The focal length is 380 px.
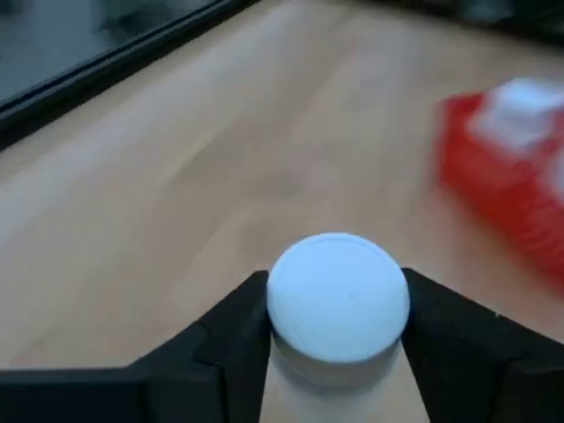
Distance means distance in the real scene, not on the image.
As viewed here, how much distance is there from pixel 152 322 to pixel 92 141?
16.3 centimetres

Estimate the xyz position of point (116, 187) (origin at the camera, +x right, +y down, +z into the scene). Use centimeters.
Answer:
(-10.9, -1.6, 25.4)

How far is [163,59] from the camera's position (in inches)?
15.50

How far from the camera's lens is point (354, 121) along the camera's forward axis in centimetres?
34.4

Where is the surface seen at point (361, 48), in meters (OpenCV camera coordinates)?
(0.099, -0.202, 0.470)

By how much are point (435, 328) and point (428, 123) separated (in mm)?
314

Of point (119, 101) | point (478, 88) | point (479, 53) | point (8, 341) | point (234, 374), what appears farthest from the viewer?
point (479, 53)

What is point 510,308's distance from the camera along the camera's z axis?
8.36 inches

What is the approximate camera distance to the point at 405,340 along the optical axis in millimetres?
94

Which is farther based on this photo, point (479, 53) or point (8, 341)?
point (479, 53)

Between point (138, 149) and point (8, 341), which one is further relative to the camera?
point (138, 149)

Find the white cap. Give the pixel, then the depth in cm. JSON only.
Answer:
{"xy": [335, 293], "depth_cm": 9.6}

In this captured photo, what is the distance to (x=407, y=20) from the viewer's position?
566 mm

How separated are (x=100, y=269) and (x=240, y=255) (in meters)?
0.075

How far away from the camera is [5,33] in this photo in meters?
1.746

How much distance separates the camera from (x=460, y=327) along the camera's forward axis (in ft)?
0.227

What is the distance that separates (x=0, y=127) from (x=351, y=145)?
10.17 inches

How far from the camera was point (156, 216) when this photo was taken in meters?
0.238
